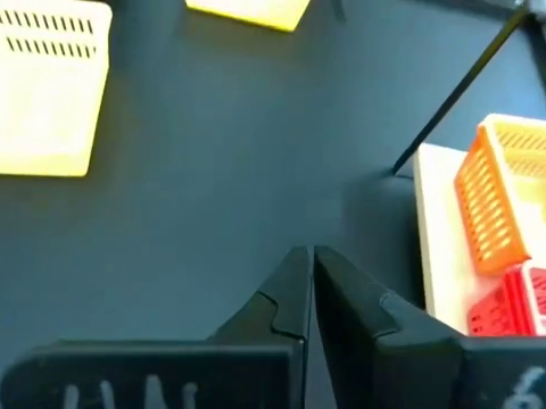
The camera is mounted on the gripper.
I'd like to know the distance between the wooden shelf at 440,239 and pixel 313,385.
Options: 5.6 in | 9.2 in | 24.9 in | 15.2 in
5.6 in
I'd like to know the distance between pixel 441,288 and pixel 523,278.
Options: 2.7 in | 1.2 in | 5.8 in
2.7 in
I'd like to know the distance between pixel 423,186 and pixel 532,383.
Options: 11.3 in | 20.6 in
11.3 in
